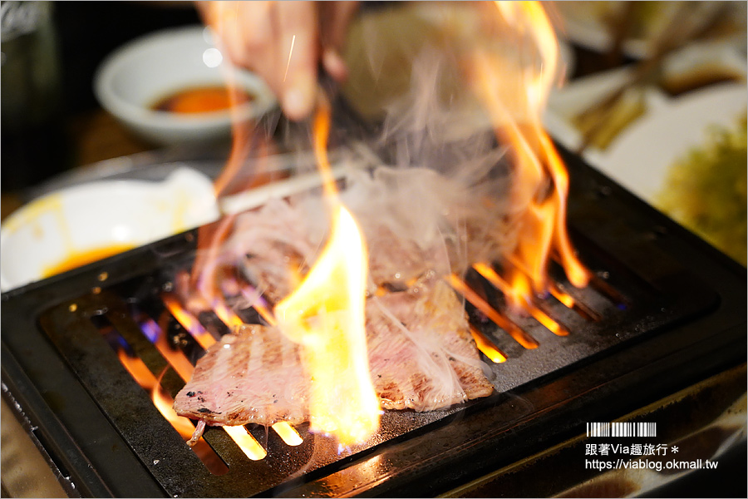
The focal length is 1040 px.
> Measure how far the white ceramic bowl located at <172, 76> and the grilled meat slice located at <396, 363> are from each other. In cm, please. Answer in JSON.
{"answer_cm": 38.7}
> Longest side of the orange flame located at <335, 320> — how long in cm? Answer in JSON.
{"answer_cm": 12.6}
> Which is more close to camera, the orange flame located at <335, 320> or the white ceramic bowl located at <172, 76>? Answer in JSON.
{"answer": "orange flame"}
> what is distance of the grilled meat slice located at <396, 363> to the camera
In cm, please. Answer in JSON.
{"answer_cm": 37.3}
> What does the grilled meat slice located at <396, 363> measure lengthwise in cm? Answer in JSON.
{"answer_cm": 10.5}
